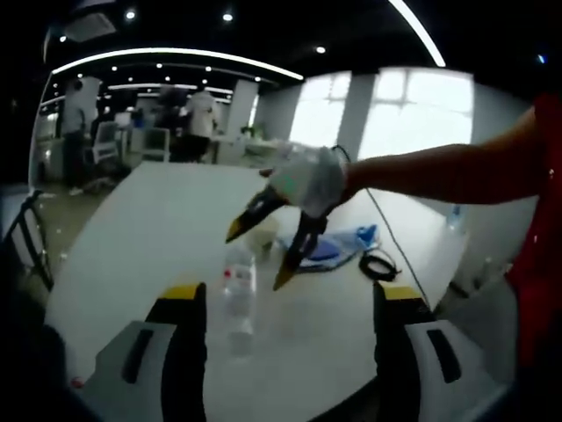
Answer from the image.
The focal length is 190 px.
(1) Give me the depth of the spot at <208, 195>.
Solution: 622 millimeters
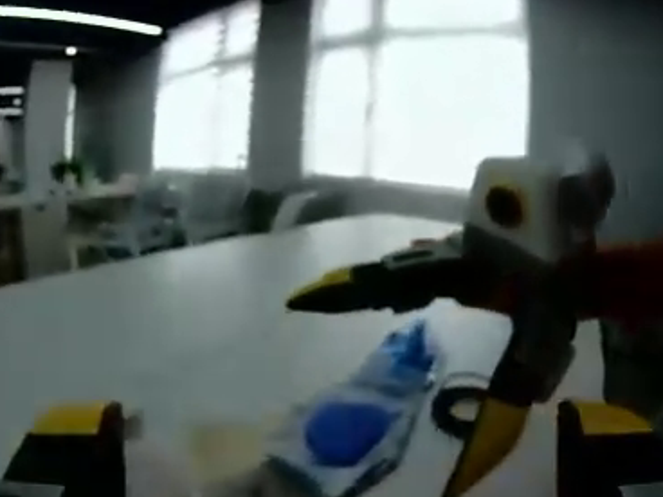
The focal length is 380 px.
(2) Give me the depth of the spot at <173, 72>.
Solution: 3999 millimeters
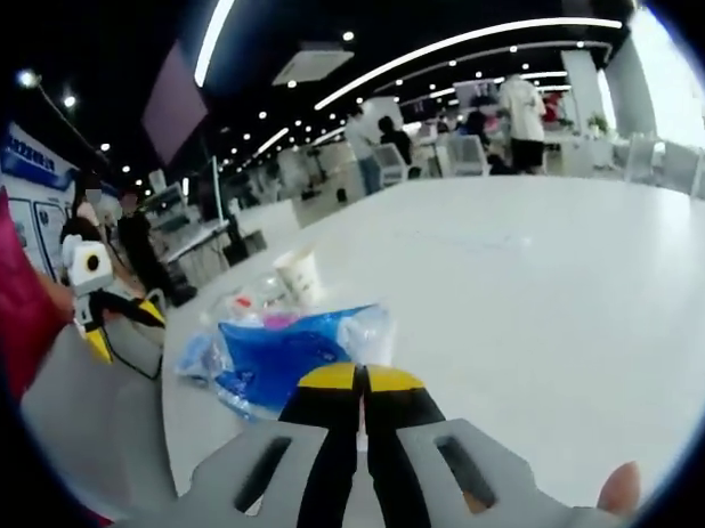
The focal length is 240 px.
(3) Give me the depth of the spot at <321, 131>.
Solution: 4629 millimeters
